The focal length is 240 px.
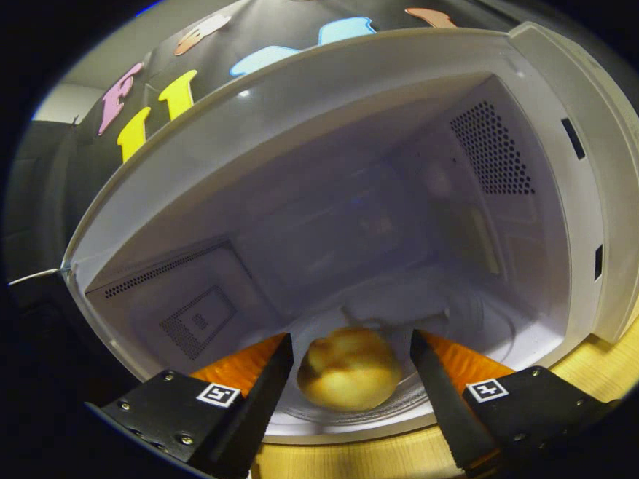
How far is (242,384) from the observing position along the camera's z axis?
3.27 inches

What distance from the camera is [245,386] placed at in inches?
3.23

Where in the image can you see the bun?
(349, 368)

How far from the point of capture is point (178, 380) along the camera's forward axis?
0.231 ft

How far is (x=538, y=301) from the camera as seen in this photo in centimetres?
9.8

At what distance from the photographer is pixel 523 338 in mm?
95

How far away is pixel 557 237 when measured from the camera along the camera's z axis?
2.79 inches

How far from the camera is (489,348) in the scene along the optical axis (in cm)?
10.9

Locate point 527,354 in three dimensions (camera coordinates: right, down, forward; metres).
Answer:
(0.116, 0.078, 0.081)

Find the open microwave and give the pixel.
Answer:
[331, 101]

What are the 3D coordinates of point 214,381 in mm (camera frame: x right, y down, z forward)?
(-51, 72, 82)

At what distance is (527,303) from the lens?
0.365 ft
